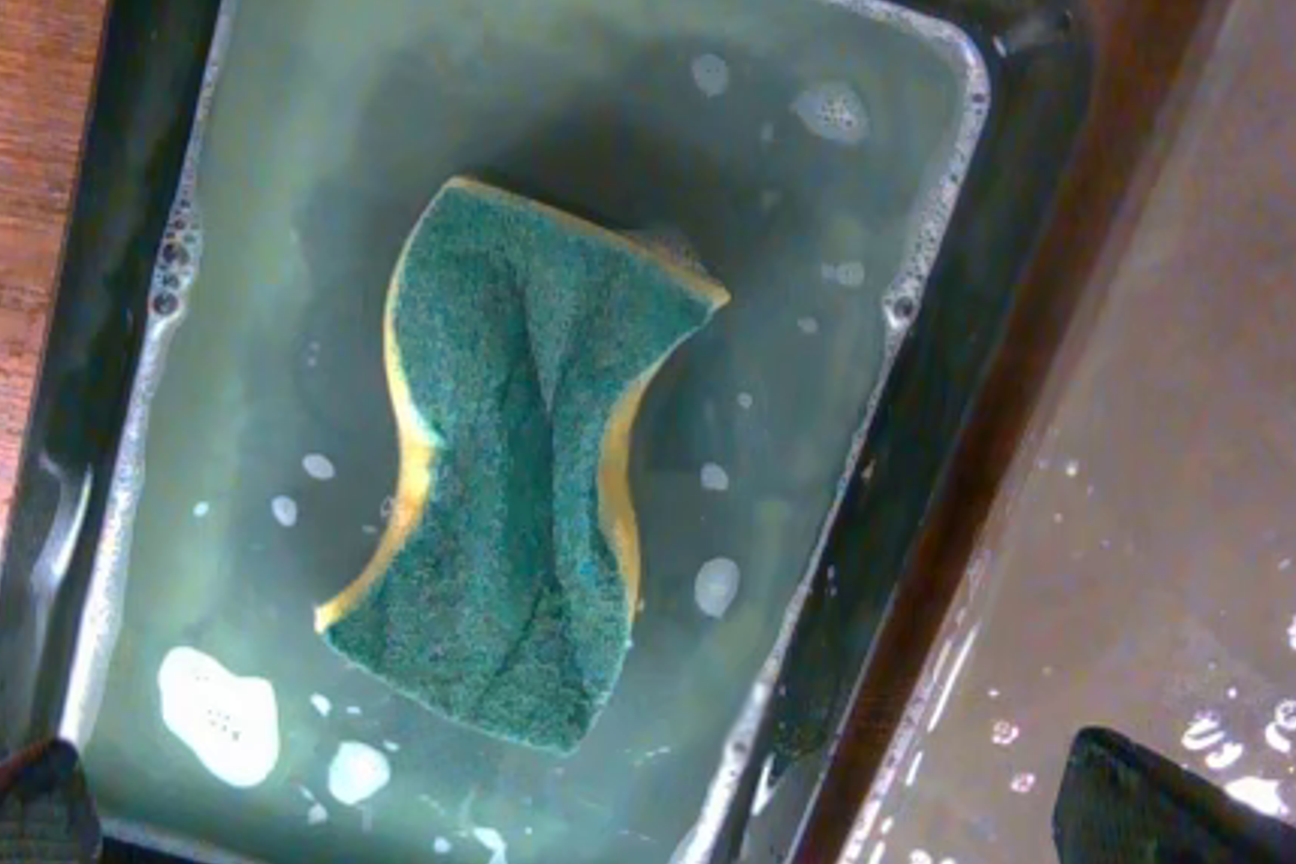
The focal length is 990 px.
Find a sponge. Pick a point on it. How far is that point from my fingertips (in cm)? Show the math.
Where the fingertips would meet: pixel (572, 789), depth: about 9.5 cm
Sponge: pixel (524, 457), depth: about 21.4 cm
Ahead = object depth - fingertip depth = 21.4 - 9.5 = 11.9 cm
Right of the fingertips: about -1.2 cm
Down from the fingertips: about -3.0 cm
Distance = sqrt(ahead^2 + right^2 + down^2) = sqrt(11.9^2 + (-1.2)^2 + (-3.0)^2) = 12.3 cm
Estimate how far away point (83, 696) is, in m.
0.254
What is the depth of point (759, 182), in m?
0.230
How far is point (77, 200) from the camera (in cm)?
21.0
